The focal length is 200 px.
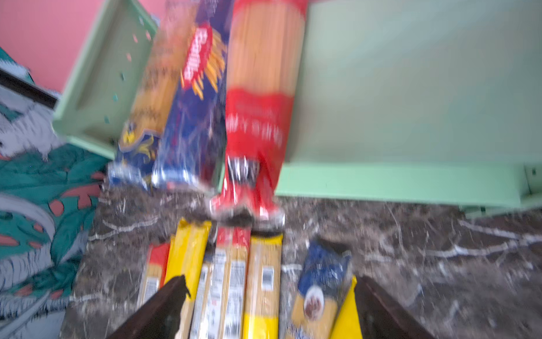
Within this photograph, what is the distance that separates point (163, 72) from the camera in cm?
24.2

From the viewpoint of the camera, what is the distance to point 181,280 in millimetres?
89

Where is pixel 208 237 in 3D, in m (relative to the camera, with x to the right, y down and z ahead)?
(-0.160, 0.164, 0.498)

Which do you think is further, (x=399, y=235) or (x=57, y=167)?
(x=57, y=167)

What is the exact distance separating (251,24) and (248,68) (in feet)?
0.18

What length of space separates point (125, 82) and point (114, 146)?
8.4cm

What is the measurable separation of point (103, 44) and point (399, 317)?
13.68 inches

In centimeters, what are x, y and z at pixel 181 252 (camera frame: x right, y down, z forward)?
(-20.9, 18.1, 45.2)

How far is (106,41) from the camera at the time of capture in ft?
0.77

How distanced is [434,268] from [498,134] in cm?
22.5

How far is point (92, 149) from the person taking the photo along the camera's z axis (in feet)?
0.72

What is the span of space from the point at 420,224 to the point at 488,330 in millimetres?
166

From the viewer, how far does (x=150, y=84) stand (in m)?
0.24

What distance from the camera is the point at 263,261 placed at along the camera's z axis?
0.41 m

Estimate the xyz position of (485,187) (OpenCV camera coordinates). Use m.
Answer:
(0.287, 0.022, 0.263)

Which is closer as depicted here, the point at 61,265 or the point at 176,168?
the point at 176,168

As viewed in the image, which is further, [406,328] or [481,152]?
[481,152]

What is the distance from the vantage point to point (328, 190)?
0.32 m

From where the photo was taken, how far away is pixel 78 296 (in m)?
0.57

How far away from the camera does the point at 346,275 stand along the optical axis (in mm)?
386

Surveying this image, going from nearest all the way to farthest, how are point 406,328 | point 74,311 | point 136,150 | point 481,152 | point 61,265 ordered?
point 406,328
point 136,150
point 481,152
point 74,311
point 61,265

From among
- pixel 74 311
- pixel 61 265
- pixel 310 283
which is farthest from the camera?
pixel 61 265

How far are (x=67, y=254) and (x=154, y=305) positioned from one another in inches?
33.61
